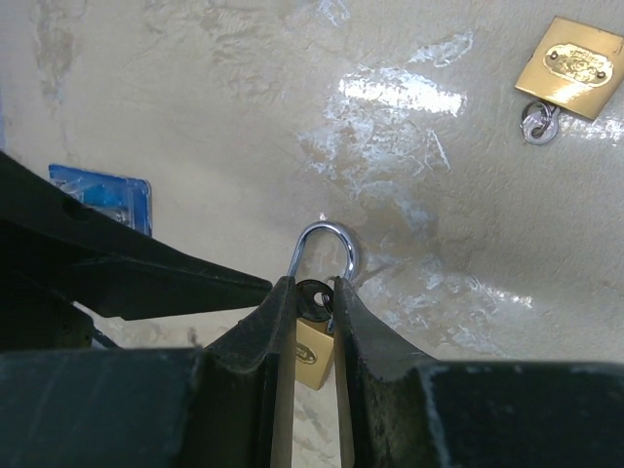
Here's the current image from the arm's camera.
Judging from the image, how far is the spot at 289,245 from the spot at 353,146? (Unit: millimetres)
84 mm
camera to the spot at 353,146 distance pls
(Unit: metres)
0.233 m
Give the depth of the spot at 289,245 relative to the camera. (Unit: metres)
0.273 m
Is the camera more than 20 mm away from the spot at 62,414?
Yes
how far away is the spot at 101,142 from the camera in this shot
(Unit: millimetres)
382 mm
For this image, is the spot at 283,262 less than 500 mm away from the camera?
Yes
